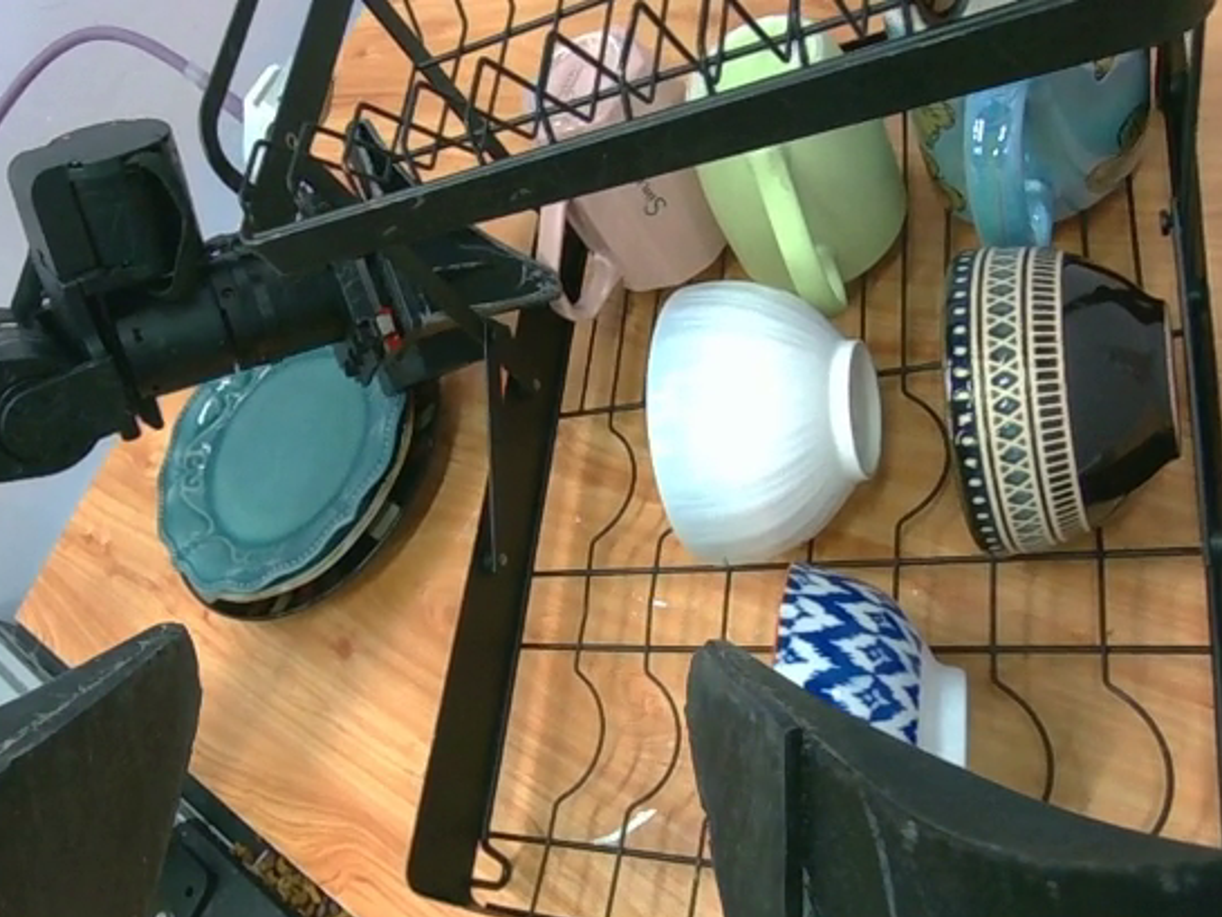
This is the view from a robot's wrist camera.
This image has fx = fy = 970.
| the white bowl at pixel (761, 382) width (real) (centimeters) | 9.2 |
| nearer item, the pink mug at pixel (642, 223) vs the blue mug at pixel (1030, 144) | blue mug |
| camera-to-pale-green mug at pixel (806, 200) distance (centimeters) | 39.7 |
